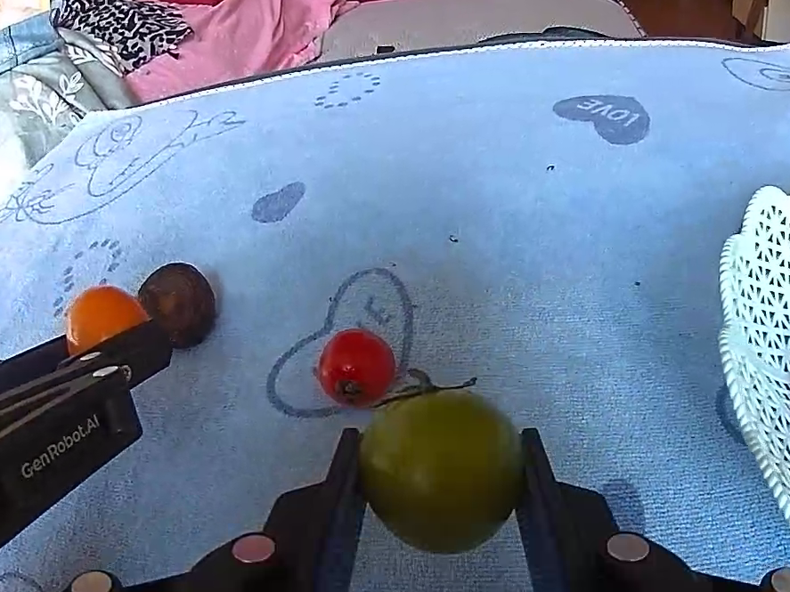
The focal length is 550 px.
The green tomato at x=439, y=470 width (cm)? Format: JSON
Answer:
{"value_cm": 3.2}
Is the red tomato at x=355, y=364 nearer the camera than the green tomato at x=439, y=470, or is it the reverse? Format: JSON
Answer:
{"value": "green tomato"}
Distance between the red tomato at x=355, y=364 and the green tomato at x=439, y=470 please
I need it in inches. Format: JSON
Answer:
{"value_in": 4.0}
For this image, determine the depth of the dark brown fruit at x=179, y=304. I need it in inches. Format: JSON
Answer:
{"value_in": 9.2}
